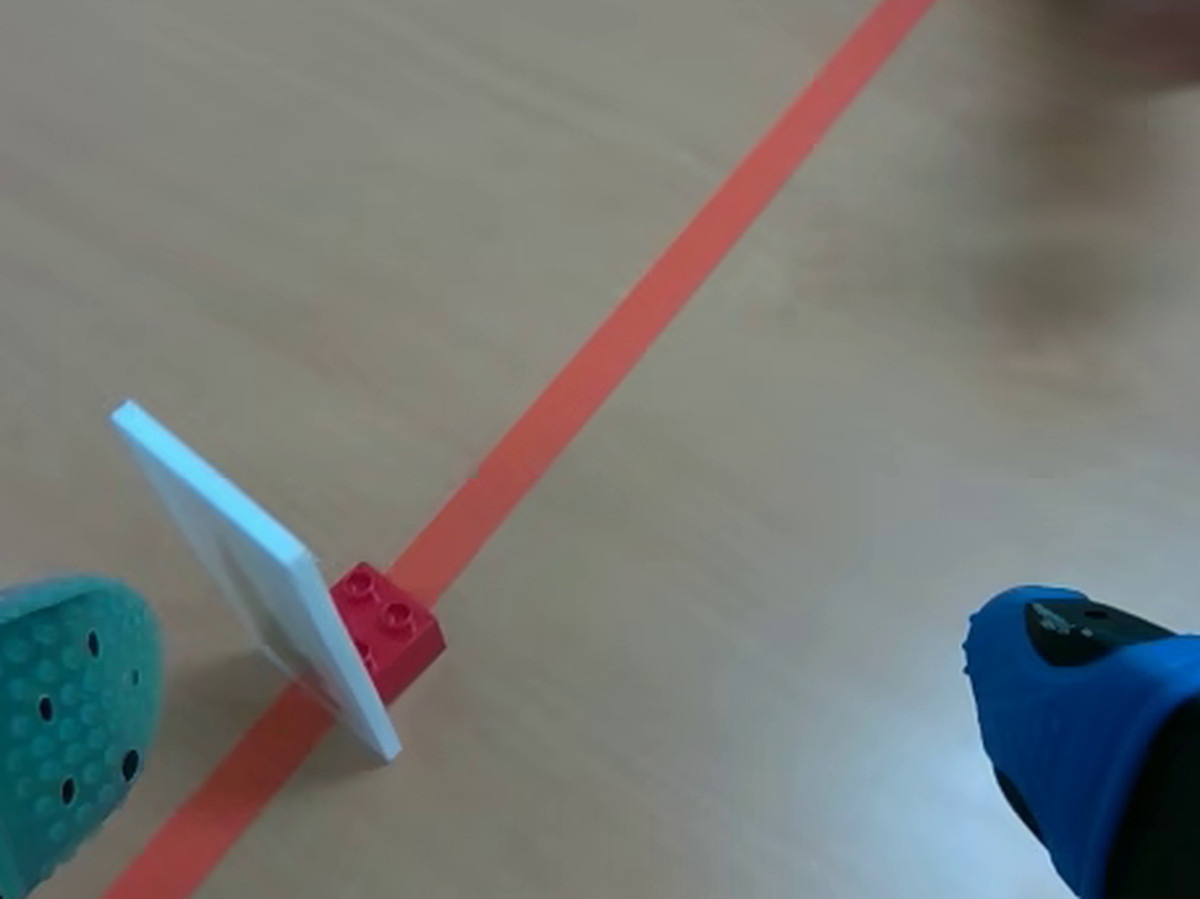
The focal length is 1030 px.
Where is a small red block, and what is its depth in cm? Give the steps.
Pixel: (393, 628)
Edge pixels: (361, 564), (416, 674)
Size in the image = √((416 - 361)² + (674 - 564)²) = 123 px
True size ≈ 3.8 cm
Distance from the camera = focal length × true size / size in the image = 1030 × 3.8 / 123 = 31.8 cm
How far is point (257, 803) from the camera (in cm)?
29.9
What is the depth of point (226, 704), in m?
0.313
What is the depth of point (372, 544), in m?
0.337
